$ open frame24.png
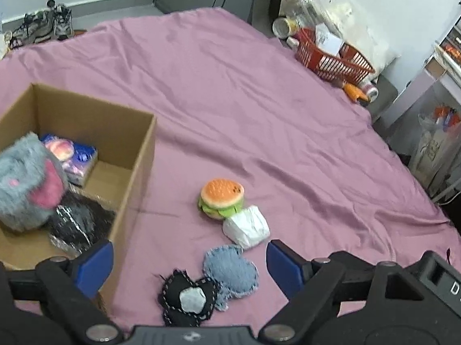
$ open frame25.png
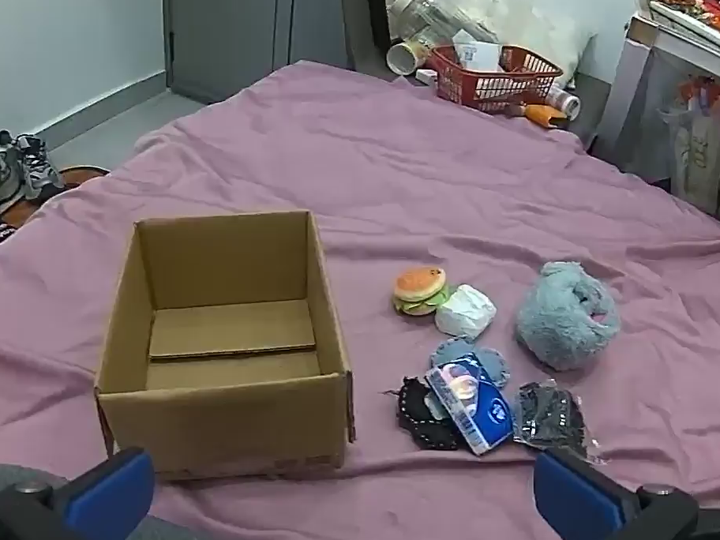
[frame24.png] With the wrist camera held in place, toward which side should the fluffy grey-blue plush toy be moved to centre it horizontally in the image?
right

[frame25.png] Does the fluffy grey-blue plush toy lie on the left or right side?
right

